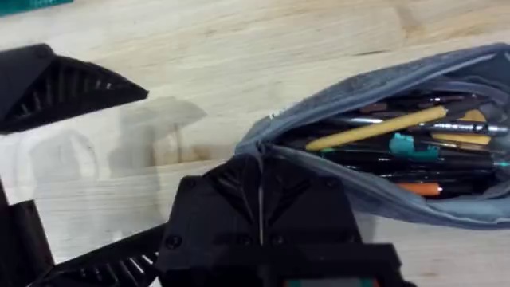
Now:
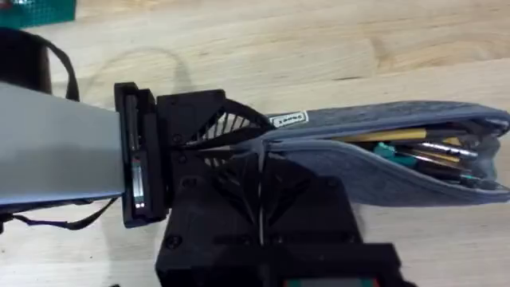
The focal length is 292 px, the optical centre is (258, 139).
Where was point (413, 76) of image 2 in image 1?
[445, 48]
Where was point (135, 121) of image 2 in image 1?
moved
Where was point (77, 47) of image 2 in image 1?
[77, 30]
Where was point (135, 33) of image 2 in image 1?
[136, 12]
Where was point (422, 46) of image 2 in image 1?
[456, 13]
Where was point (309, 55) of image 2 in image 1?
[327, 28]
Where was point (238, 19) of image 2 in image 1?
out of view
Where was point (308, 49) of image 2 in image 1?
[325, 21]
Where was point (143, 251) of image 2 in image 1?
hidden
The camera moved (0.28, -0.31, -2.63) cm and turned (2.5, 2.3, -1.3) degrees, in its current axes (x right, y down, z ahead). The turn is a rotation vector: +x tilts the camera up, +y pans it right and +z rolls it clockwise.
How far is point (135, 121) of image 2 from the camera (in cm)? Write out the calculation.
Same point in image 1: it moved, so can't triangulate
Depth by eye ≈ 20.1 cm
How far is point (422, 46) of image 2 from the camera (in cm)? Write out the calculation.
Same point in image 1: (456, 13)
Lens distortion: small
Without the rotation = (456, 13) rotated by (-2.5, -2.3, 1.3) degrees = (439, 35)
Disparity in x = 439 - 422 = 17 px
Pixels from centre = 439 - 258 = 181 px
Depth = (focal length * move right - pixels from centre * move ahead) / disparity = (292 * 0.28 - 181 * (-2.63)) / 17 = (81.76 - (-476.03)) / 17 = 557.79 / 17 = 32.8 cm
